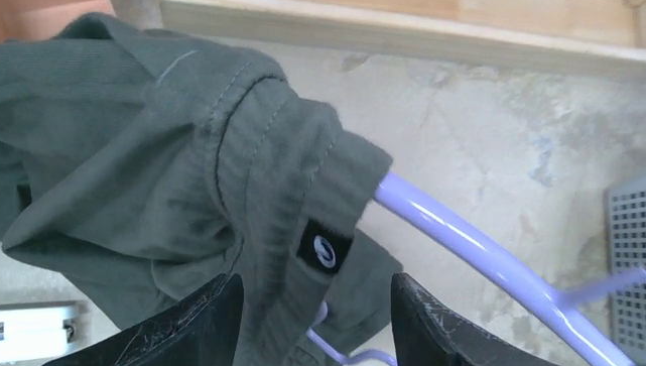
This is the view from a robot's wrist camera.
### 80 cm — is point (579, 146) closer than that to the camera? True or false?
true

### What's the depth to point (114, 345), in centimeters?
8.3 cm

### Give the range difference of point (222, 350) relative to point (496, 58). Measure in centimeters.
-34.1 cm

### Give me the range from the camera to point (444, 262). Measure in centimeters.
42.9 cm

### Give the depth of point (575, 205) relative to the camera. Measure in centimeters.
48.2 cm

